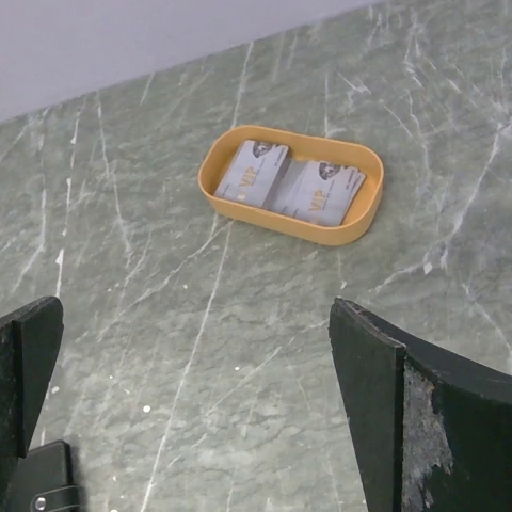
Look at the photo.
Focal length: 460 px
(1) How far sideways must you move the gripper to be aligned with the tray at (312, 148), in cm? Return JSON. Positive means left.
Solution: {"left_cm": -11.3}
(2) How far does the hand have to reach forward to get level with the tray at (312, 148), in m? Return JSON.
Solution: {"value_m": 0.332}
